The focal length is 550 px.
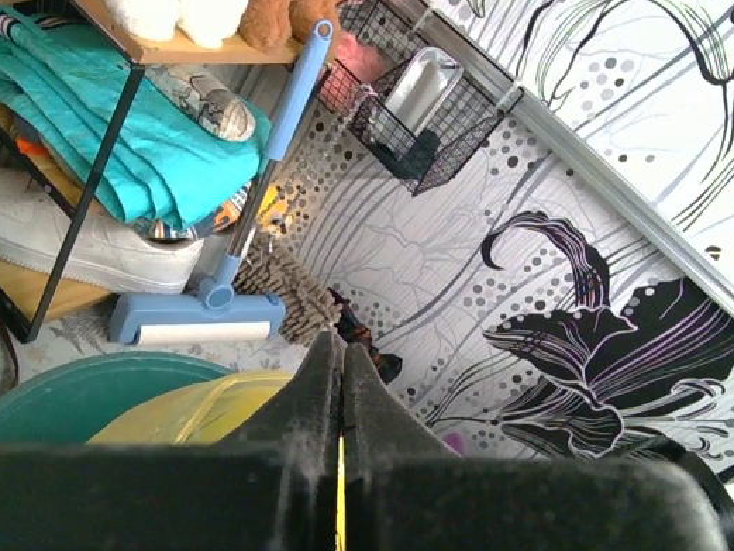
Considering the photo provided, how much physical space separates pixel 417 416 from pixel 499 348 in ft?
0.704

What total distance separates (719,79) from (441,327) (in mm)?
497

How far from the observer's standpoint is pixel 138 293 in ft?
2.112

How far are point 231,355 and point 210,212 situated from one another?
271 millimetres

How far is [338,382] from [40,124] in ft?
1.563

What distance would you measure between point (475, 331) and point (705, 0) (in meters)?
0.513

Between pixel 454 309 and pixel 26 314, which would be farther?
pixel 454 309

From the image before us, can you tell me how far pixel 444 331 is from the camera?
0.906 m

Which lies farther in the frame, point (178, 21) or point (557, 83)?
point (557, 83)

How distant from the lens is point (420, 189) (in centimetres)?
71.2

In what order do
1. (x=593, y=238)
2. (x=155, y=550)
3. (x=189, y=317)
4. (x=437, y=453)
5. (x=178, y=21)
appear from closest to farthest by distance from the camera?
(x=155, y=550) < (x=437, y=453) < (x=178, y=21) < (x=189, y=317) < (x=593, y=238)

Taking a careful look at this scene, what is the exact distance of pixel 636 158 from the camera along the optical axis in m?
0.697

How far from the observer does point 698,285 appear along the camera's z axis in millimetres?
696

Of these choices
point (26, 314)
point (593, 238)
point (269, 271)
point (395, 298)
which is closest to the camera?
point (26, 314)

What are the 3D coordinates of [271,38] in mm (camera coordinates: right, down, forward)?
(-90, -221, 512)

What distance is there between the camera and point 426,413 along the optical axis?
3.179 ft

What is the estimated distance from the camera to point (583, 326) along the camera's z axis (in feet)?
2.590

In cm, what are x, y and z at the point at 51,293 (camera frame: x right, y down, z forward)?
(-32.4, 1.9, 54.4)

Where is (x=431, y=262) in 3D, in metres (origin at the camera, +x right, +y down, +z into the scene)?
(0.103, -0.020, 0.883)

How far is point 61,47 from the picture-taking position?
0.506 m

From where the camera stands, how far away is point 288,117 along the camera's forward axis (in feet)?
1.939

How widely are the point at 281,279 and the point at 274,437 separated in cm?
76.1
